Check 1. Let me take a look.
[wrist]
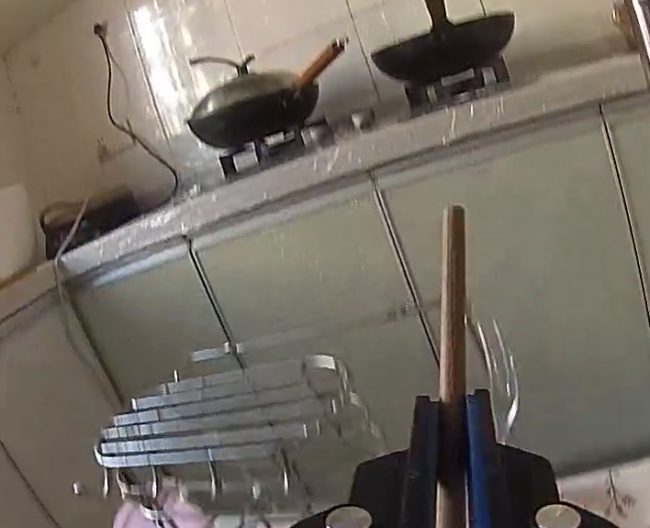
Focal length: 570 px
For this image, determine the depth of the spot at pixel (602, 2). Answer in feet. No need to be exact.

Approx. 4 feet

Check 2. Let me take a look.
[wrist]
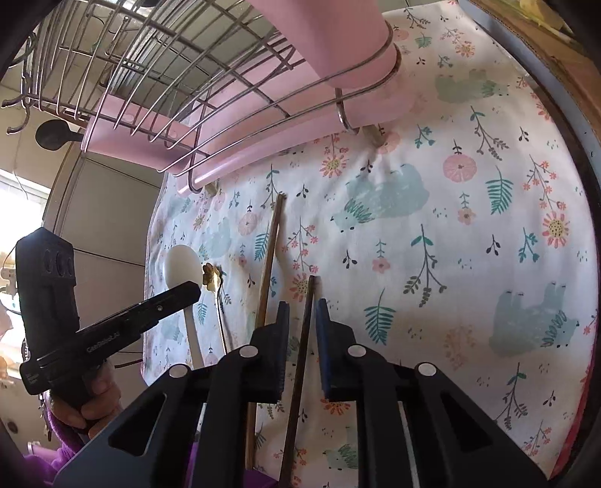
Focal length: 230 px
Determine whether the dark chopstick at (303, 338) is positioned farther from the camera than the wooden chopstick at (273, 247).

No

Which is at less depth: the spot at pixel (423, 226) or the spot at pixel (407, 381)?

The spot at pixel (407, 381)

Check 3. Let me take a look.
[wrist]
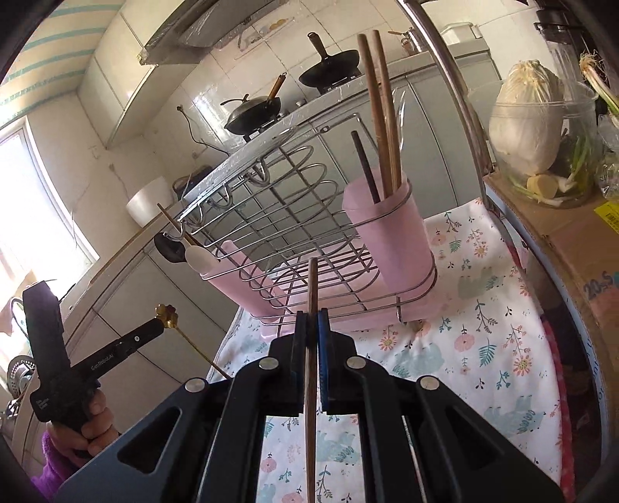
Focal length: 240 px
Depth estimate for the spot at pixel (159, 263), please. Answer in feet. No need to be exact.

Approx. 3 feet

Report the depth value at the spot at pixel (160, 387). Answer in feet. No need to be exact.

Approx. 2 feet

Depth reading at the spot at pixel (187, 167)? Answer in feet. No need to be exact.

Approx. 5 feet

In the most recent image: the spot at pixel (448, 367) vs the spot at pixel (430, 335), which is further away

The spot at pixel (430, 335)

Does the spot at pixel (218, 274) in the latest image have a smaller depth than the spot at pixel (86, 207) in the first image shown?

Yes

